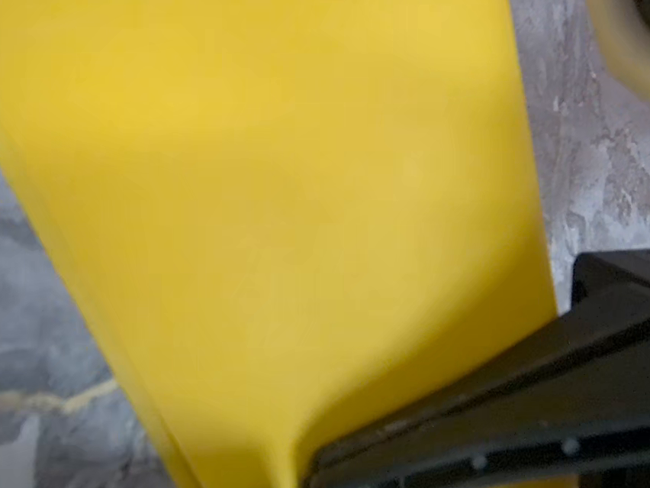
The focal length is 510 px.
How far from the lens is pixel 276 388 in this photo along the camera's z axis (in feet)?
0.31

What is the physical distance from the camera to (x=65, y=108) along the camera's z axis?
0.216 feet

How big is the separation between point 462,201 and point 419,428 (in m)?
0.04

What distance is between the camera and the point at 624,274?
0.408ft

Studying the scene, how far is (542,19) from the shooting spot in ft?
0.61

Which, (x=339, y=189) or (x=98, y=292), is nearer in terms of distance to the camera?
(x=98, y=292)

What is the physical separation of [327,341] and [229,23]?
0.06 m

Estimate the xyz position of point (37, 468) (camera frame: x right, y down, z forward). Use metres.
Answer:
(-0.039, 0.028, 0.067)

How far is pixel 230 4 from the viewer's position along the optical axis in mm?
79

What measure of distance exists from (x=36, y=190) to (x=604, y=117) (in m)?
0.25

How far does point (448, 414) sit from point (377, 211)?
3.8 cm

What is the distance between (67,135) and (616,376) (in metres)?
0.10

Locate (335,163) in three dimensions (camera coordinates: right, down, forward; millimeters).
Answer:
(1, -14, 95)

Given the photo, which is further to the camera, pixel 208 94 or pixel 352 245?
pixel 352 245

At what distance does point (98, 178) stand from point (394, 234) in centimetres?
5.8

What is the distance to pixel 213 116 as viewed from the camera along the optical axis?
0.259 ft

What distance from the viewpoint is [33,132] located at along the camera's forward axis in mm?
64

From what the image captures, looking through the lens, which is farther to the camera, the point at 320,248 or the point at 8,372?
the point at 320,248

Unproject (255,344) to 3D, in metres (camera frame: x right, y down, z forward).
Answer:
(-0.013, 0.016, 0.090)

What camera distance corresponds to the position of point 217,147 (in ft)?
0.26

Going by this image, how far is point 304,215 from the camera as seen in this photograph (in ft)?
0.30
